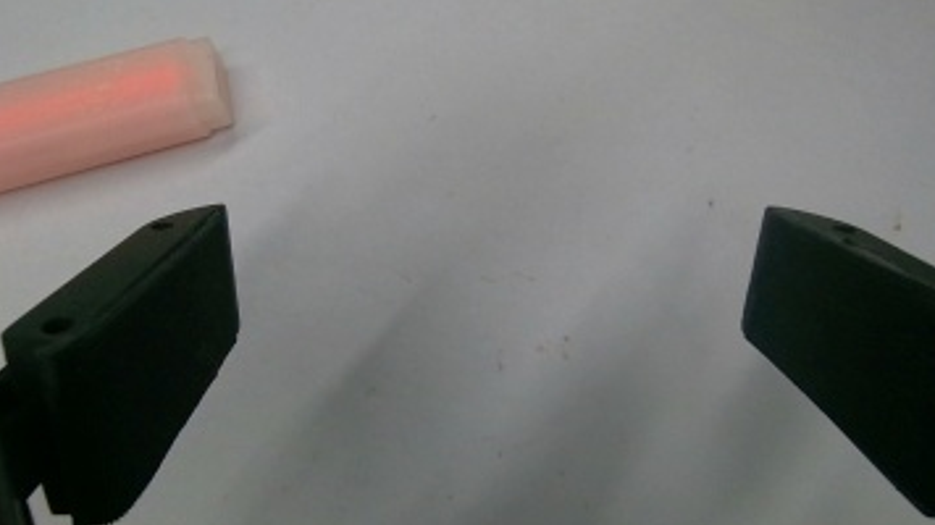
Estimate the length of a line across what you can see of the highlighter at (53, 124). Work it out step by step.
Physical span ≈ 2.6 cm
Edges: (41, 74), (66, 174)
Span in pixels = √((66 − 41)² + (174 − 74)²) = 103 px
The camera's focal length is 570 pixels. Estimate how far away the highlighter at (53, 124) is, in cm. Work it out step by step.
Distance = focal length × physical span ÷ span in pixels = 570 × 2.6 ÷ 103 = 14.4 cm
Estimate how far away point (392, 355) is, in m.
0.127
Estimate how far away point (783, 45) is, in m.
0.155
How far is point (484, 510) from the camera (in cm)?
11.4
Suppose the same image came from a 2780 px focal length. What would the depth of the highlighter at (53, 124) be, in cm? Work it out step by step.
Distance = focal length × physical span ÷ span in pixels = 2780 × 2.6 ÷ 103 = 70.2 cm
